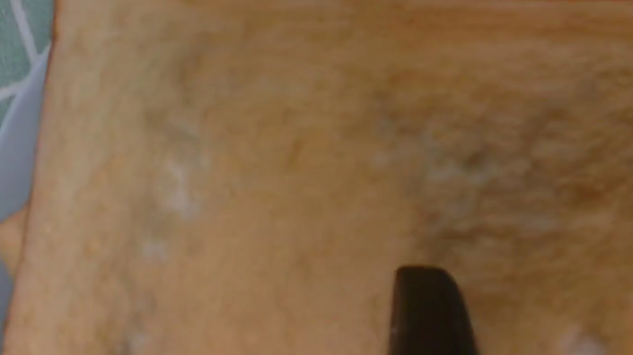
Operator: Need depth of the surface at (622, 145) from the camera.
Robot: Estimated at 12.3 cm.
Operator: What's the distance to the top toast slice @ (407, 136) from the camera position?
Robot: 13.0 cm, roughly.
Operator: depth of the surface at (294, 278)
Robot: Roughly 13.2 cm from the viewpoint.
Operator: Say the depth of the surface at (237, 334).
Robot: It's 13.3 cm away.
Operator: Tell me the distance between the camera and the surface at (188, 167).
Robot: It's 13.6 cm away.
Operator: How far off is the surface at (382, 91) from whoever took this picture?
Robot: The depth is 13.1 cm.
